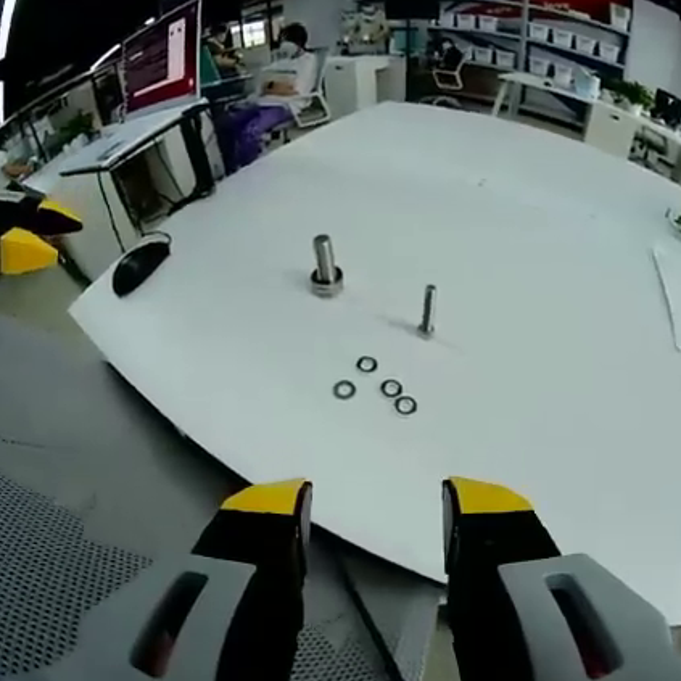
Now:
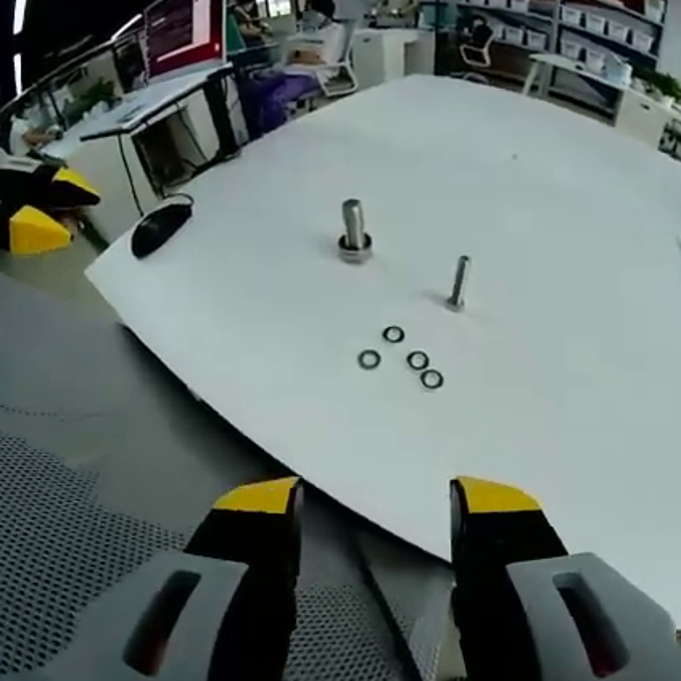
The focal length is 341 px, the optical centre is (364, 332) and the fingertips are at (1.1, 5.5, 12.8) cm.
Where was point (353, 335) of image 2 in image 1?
[327, 367]
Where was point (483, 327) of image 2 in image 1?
[455, 351]
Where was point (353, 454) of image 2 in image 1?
[334, 482]
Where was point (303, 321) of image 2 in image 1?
[279, 355]
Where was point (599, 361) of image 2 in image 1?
[573, 374]
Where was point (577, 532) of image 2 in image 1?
[569, 537]
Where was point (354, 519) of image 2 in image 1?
[341, 544]
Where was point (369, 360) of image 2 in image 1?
[344, 390]
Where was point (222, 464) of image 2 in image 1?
[209, 499]
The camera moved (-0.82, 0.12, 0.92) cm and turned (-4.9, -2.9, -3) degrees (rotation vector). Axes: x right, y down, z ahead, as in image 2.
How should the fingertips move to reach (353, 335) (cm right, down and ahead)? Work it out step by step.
In image 1: (327, 367)
Lens distortion: small
With the camera's turn undone = (327, 367) rotated by (4.9, 2.9, 3) degrees = (344, 336)
Disparity in x = 344 - 353 = -9 px, too small to triangulate
Estimated depth ≈ 30.1 cm
Right of the camera = (x - centre x) × depth / focal length = (353 - 364) × 30.1 / 341 = -1.0 cm
Down from the camera = (y - centre y) × depth / focal length = (335 - 332) × 30.1 / 341 = 0.3 cm
Offset = (right, down, depth) - fingertips = (-1.0, 0.3, 30.1) - (1.1, 5.5, 12.8) = (-2.1, -5.2, 17.3) cm
Would the fingertips close on that exact spot? no
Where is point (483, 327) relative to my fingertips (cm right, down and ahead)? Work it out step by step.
In image 1: (455, 351)
Lens distortion: too large to triangulate
Estimated depth ≈ 29.8 cm
Right of the camera ≈ 10.9 cm
Down from the camera ≈ -0.4 cm
Offset = (right, down, depth) - fingertips = (10.9, -0.4, 29.8) - (1.1, 5.5, 12.8) = (9.8, -5.9, 17.0) cm
Would the fingertips close on that exact spot? no
